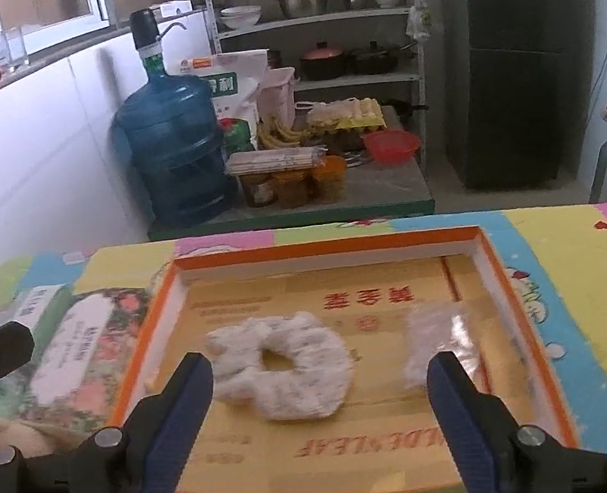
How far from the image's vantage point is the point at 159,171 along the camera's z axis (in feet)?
3.290

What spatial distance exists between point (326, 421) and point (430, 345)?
0.086m

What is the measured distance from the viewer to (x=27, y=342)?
0.136 meters

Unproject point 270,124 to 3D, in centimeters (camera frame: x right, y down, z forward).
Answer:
(-12.4, -45.0, 140.3)

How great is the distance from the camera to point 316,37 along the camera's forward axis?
193.9cm

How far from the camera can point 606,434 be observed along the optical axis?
0.609ft

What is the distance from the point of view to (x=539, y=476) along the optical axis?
0.196 feet

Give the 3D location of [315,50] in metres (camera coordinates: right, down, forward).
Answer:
(0.056, -1.028, 1.879)

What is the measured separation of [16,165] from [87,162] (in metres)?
0.242

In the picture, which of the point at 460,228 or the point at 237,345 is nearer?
the point at 237,345

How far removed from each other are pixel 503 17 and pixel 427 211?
117.0cm

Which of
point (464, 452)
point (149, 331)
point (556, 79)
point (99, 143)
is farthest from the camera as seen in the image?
point (556, 79)

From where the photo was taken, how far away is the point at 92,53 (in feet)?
2.689

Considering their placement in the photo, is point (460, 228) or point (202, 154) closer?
point (460, 228)

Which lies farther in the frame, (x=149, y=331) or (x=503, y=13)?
(x=503, y=13)

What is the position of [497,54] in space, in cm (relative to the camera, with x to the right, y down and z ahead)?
(88.0, -89.2, 149.0)

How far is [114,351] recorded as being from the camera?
264 millimetres

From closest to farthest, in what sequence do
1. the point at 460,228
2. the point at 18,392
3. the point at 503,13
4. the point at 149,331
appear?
1. the point at 18,392
2. the point at 149,331
3. the point at 460,228
4. the point at 503,13

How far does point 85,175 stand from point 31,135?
0.199 meters

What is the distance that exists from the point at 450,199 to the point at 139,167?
1502mm

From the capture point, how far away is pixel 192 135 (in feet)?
3.188

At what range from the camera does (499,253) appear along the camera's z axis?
35.3cm

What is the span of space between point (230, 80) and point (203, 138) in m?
0.390
